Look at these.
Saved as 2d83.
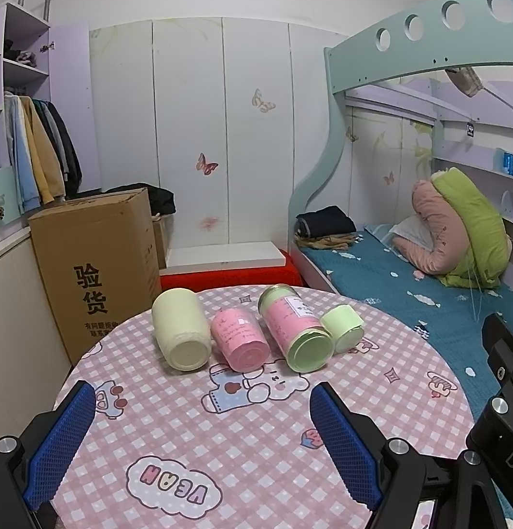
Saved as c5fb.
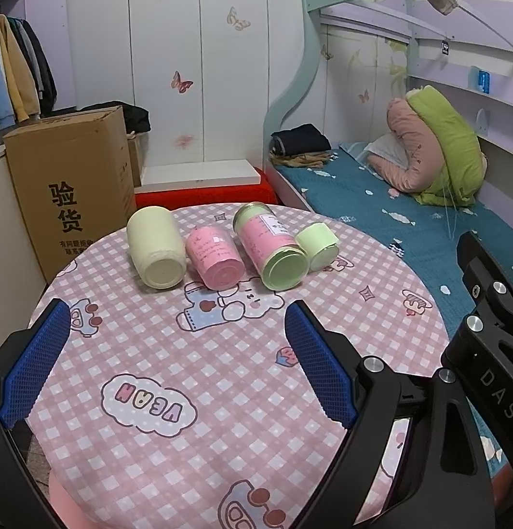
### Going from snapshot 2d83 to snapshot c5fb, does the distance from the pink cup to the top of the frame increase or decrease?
decrease

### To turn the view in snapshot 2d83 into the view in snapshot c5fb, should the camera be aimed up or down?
down

